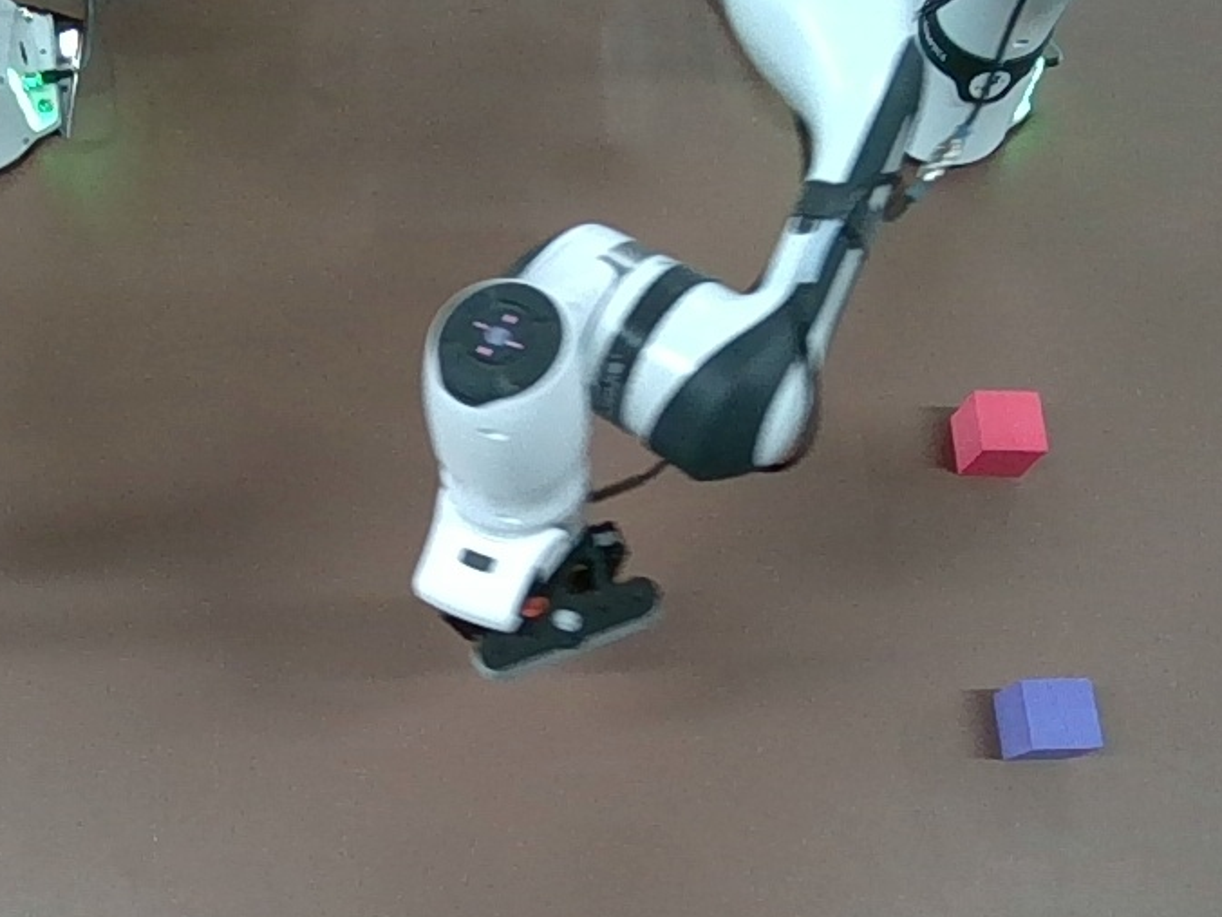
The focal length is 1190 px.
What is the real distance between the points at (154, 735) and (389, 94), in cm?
73.1
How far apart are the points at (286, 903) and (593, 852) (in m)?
0.268
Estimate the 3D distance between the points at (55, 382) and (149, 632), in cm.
28.8
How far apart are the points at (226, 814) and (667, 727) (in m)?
0.399
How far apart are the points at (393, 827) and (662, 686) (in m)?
0.273
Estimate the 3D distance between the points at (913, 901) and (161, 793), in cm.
65.7
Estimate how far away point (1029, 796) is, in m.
1.041
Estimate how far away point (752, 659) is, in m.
1.088
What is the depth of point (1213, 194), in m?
1.262
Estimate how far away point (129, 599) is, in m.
1.123
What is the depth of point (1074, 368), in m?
1.187
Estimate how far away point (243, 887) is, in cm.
102.6
